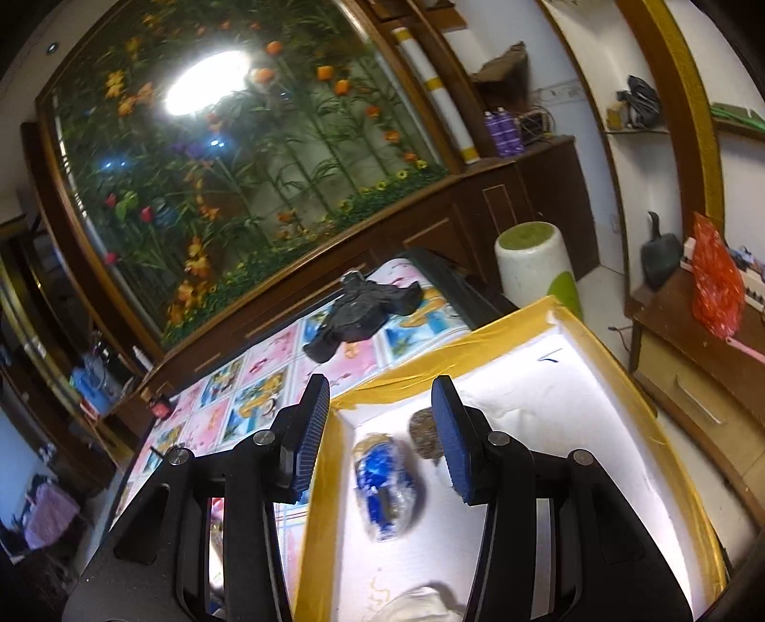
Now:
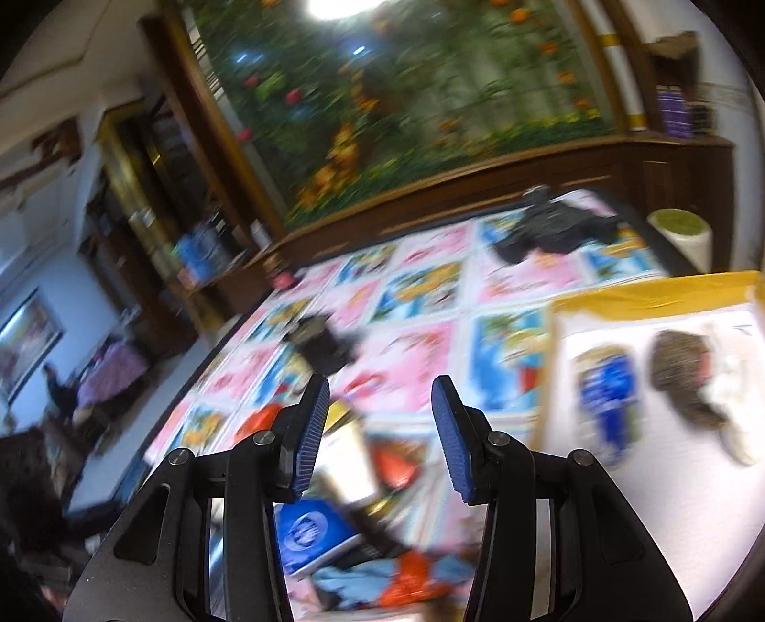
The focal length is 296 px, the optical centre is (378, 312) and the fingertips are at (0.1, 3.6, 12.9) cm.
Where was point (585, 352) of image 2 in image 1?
[357, 445]
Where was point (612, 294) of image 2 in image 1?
[379, 383]
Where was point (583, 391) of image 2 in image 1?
[357, 479]
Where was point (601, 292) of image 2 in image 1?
[370, 383]
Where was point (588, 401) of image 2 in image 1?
[360, 488]
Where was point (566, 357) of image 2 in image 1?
[350, 448]
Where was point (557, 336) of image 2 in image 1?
[343, 432]
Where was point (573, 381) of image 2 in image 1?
[352, 471]
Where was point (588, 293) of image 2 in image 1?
[359, 386]
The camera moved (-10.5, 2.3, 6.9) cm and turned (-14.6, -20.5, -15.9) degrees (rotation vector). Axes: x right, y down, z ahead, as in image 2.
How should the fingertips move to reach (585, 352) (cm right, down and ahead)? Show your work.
In image 1: (357, 445)
Lens distortion: too large to triangulate
Estimated depth ≈ 17.4 cm
Right of the camera ≈ 15.0 cm
Down from the camera ≈ 2.9 cm
Offset = (right, down, depth) - fingertips = (15.0, 2.9, 17.4) - (0.1, 3.6, 12.9) = (14.9, -0.7, 4.5) cm
If I closed now, would that point be between the fingertips? no
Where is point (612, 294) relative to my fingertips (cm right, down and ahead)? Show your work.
In image 1: (379, 383)
Lens distortion: too large to triangulate
Estimated depth ≈ 18.4 cm
Right of the camera ≈ 19.0 cm
Down from the camera ≈ -1.5 cm
Offset = (right, down, depth) - fingertips = (19.0, -1.5, 18.4) - (0.1, 3.6, 12.9) = (18.9, -5.1, 5.5) cm
If I closed now, would that point be between the fingertips? no
